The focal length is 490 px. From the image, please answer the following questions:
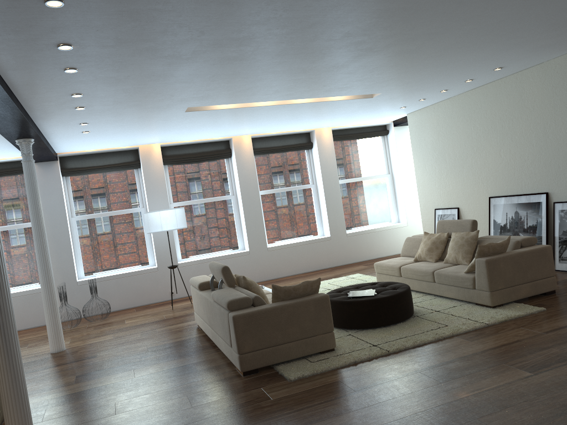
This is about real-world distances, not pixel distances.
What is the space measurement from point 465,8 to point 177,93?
322 cm

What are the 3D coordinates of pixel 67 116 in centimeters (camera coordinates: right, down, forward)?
(-267, -119, 608)

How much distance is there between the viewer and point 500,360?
407cm

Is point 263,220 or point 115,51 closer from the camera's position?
point 115,51

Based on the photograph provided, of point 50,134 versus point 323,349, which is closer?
point 323,349

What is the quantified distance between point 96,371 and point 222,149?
571 centimetres

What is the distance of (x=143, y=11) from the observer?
3.37 meters

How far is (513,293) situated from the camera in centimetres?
564

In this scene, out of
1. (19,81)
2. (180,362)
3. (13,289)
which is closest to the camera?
(19,81)

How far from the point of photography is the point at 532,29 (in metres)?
5.24

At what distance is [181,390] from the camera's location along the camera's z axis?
447 centimetres

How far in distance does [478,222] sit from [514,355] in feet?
16.1

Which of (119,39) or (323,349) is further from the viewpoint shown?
(323,349)

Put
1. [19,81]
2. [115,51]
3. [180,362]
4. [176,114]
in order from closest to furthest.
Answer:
1. [115,51]
2. [19,81]
3. [180,362]
4. [176,114]

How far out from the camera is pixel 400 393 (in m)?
3.71

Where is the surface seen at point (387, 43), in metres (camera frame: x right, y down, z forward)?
(1.05, -1.71, 4.96)

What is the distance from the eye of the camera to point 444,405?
3406mm

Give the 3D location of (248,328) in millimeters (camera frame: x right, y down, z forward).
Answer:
(-329, 1084, 4589)

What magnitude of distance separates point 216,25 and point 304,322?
2801 mm

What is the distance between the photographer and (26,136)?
640 cm

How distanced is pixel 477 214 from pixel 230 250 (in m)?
4.86

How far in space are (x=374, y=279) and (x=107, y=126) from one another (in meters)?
4.91

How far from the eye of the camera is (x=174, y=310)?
27.6 feet
